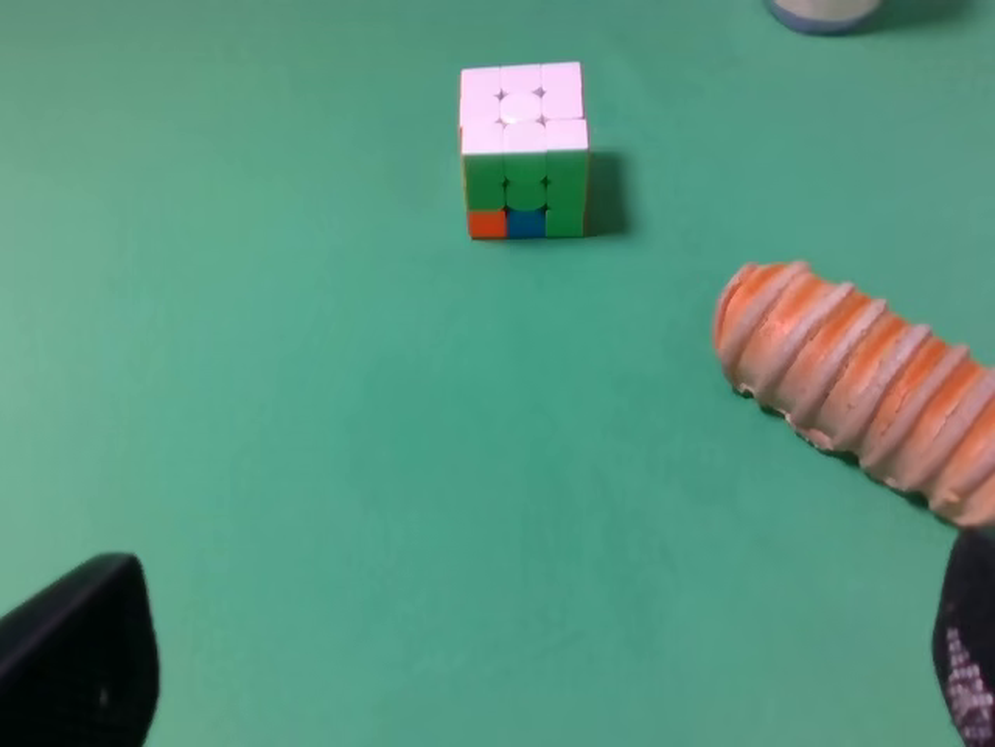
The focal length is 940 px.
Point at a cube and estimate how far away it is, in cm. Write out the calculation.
Position in the image: (523, 117)
Edges: (522, 65), (526, 238)
Span in pixels = sqrt((526 - 522)**2 + (238 - 65)**2) = 173 px
Actual span ~ 7.7 cm
Distance = focal length * actual span / span in pixels = 940 * 7.7 / 173 = 41.8 cm
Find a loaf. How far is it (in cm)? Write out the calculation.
Position in the image: (865, 382)
Edges: (832, 452), (905, 322)
Span in pixels = sqrt((905 - 832)**2 + (452 - 322)**2) = 149 px
Actual span ~ 5.8 cm
Distance = focal length * actual span / span in pixels = 940 * 5.8 / 149 = 36.6 cm
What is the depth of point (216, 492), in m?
0.385
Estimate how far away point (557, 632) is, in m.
0.350
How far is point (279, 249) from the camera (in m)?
0.449
